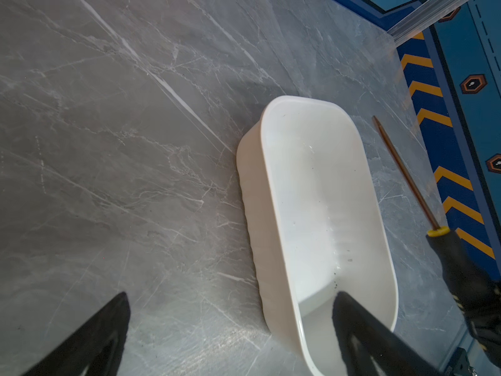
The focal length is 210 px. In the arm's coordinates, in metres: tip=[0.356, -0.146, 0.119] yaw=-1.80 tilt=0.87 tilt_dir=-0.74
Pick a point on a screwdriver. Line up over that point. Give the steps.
Screwdriver: at (460, 260)
Where the gripper would land: (170, 277)
Error right in the image ≈ 0.184 m
Error up in the image ≈ 0.013 m
Image right, in the arm's axes = (cos(yaw), sin(yaw)) = (cos(-1.80), sin(-1.80)) = (-0.227, -0.974)
Image up, in the arm's axes = (-sin(yaw), cos(yaw)) = (0.974, -0.227)
Move = error right × image right + error up × image up = 0.184 × (-0.227, -0.974) + 0.013 × (0.974, -0.227) = (-0.029, -0.182) m
Goal = tip + move = (0.356, -0.146) + (-0.029, -0.182) = (0.327, -0.328) m
Length of the move = √((-0.029)² + (-0.182)²) = 0.184 m
Lined up before the move (within 0.02 m)? 0.184 ≥ 0.02, so no
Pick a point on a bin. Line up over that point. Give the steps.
Bin: at (268, 195)
Where the gripper would land: (170, 277)
Error right in the image ≈ 0.067 m
Error up in the image ≈ 0.065 m
Image right, in the arm's axes = (cos(yaw), sin(yaw)) = (cos(-1.80), sin(-1.80)) = (-0.227, -0.974)
Image up, in the arm's axes = (-sin(yaw), cos(yaw)) = (0.974, -0.227)
Move = error right × image right + error up × image up = 0.067 × (-0.227, -0.974) + 0.065 × (0.974, -0.227) = (0.048, -0.080) m
Goal = tip + move = (0.356, -0.146) + (0.048, -0.080) = (0.404, -0.226) m
Length of the move = √(0.048² + (-0.080)²) = 0.093 m
Lined up before the move (within 0.02 m)? 0.093 ≥ 0.02, so no
